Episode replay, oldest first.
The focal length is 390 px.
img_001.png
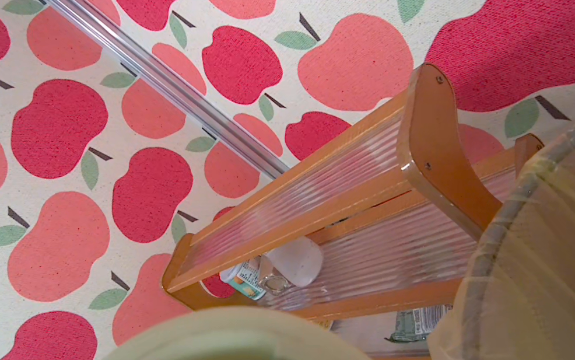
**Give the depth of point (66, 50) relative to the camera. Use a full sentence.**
The camera sees point (66, 50) at a depth of 71.6 cm.

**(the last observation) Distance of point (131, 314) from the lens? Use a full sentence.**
Along the camera's viewing axis, point (131, 314) is 69.3 cm out.

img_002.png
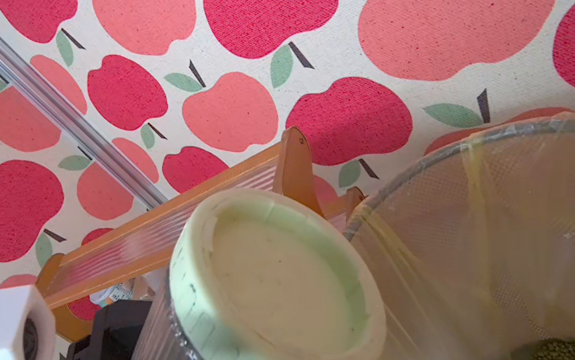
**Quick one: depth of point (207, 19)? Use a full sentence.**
Seen from the camera, point (207, 19) lies at a depth of 54.0 cm.

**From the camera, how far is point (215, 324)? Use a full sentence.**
The camera's distance to point (215, 324) comes out to 10.8 cm.

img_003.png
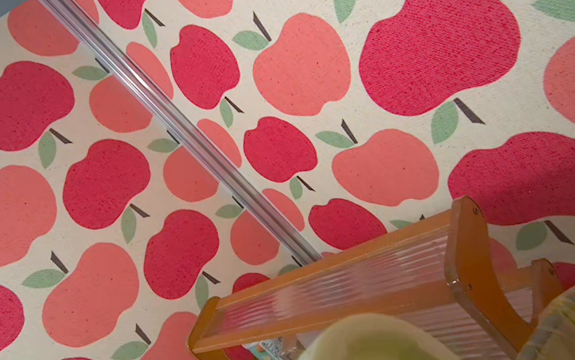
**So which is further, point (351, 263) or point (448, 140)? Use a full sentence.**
Comparing point (351, 263) with point (448, 140), the object at greater depth is point (448, 140).

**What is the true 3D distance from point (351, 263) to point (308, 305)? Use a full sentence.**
The distance of point (351, 263) from point (308, 305) is about 7.3 cm.

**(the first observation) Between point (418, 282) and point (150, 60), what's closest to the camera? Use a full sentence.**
Looking at point (418, 282) and point (150, 60), what sits nearer the lens is point (418, 282).

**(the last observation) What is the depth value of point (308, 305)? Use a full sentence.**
The distance between the lens and point (308, 305) is 49.1 cm.

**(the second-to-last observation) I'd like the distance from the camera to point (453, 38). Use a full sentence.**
The camera depth at point (453, 38) is 47.4 cm.

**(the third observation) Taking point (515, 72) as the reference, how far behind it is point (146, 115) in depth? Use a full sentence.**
From the viewpoint, point (146, 115) is farther than point (515, 72) by approximately 36.6 cm.

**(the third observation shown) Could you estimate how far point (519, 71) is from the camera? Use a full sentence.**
Relative to the camera, point (519, 71) sits at a depth of 46.8 cm.

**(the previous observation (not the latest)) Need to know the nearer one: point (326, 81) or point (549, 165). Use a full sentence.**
Of the two, point (326, 81) and point (549, 165), the one nearest the camera is point (549, 165).

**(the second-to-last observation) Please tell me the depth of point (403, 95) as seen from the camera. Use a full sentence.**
From the lens, point (403, 95) is about 53.5 cm away.

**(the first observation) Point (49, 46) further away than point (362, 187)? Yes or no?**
yes

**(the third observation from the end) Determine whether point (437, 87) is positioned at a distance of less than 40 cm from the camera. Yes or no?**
yes

